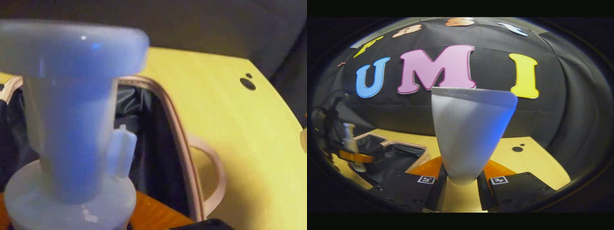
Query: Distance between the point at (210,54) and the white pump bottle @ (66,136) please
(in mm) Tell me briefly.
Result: Roughly 613 millimeters in a straight line.
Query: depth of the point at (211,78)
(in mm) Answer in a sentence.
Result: It's roughly 519 millimeters from the lens.
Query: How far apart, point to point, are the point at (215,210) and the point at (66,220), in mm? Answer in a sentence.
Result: It's about 283 millimeters.
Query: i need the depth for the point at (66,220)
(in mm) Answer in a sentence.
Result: I'd say 68 millimeters.
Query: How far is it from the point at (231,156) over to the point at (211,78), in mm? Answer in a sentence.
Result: The distance is about 232 millimeters.
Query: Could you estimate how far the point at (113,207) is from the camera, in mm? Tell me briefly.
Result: Somewhere near 81 millimeters.
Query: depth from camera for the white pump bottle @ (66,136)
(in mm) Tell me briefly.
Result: Around 57 millimeters.
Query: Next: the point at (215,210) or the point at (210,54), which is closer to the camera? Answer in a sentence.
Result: The point at (215,210) is nearer.
